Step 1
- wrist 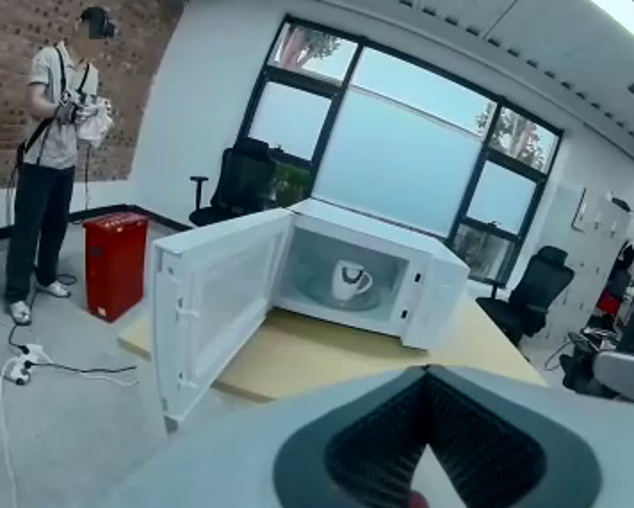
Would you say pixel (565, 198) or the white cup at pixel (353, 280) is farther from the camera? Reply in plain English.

Pixel (565, 198), it's more distant.

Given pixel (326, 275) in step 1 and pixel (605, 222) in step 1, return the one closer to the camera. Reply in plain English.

Pixel (326, 275) in step 1 is nearer the lens.

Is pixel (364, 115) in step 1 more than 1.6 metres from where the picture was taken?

yes

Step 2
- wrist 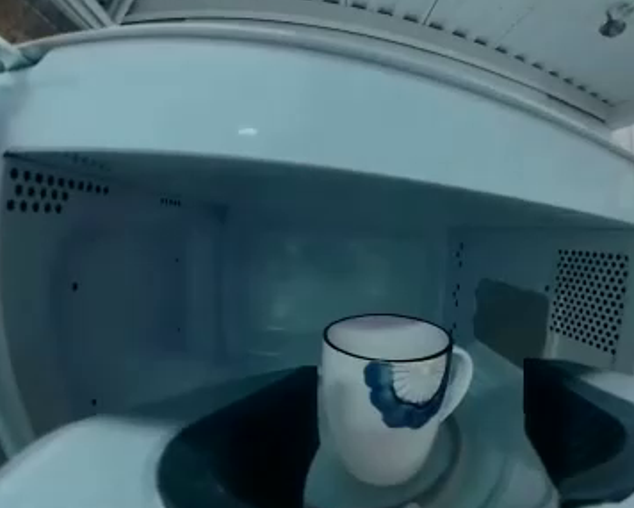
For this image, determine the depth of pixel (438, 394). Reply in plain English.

I'd estimate 0.13 metres.

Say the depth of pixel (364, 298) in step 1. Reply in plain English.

0.73 metres, roughly.

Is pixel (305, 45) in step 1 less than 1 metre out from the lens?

no

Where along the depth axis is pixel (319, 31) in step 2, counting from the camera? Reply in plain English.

Approximately 2.02 metres.

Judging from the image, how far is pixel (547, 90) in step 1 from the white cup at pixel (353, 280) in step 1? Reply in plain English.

It's about 3.00 metres.

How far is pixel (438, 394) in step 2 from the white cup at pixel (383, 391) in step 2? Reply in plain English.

0.03 metres

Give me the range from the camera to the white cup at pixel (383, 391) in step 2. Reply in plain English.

0.12 metres.

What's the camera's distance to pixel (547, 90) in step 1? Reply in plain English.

It's about 1.78 metres away.

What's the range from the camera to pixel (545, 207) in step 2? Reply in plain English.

The camera is 0.08 metres from pixel (545, 207) in step 2.

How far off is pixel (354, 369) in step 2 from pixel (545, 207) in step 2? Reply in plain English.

My estimate is 0.12 metres.

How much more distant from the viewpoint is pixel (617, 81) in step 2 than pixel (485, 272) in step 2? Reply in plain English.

by 1.06 metres

